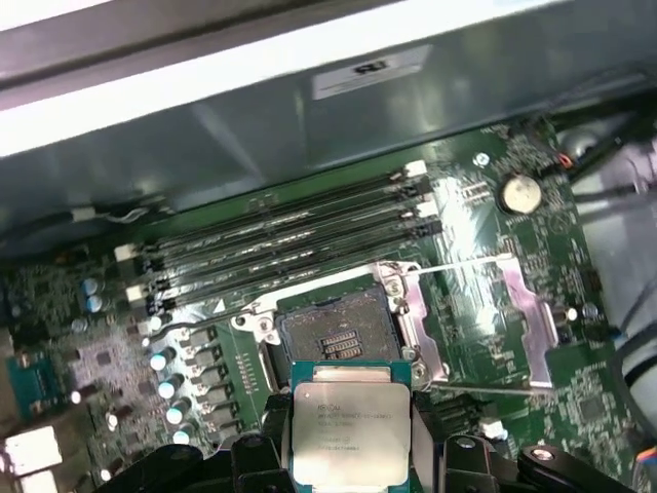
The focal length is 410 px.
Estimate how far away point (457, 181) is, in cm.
21.7
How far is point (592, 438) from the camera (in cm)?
22.0
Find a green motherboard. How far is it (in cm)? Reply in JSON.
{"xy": [130, 310], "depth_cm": 21.3}
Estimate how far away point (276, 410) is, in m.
0.138
